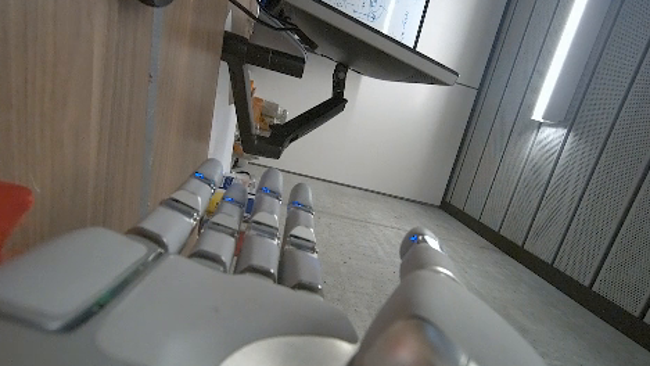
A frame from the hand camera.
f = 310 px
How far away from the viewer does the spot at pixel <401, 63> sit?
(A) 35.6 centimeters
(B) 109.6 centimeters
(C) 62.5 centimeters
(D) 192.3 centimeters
(C) 62.5 centimeters
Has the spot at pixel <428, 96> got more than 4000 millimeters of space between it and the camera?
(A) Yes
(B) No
(B) No
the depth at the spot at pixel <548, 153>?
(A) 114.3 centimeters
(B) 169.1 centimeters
(B) 169.1 centimeters
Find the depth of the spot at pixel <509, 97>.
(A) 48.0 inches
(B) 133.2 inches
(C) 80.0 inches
(C) 80.0 inches
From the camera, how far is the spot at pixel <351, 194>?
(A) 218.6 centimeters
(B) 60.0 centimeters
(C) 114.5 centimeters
(A) 218.6 centimeters
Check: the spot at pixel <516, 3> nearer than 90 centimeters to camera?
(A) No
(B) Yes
(A) No
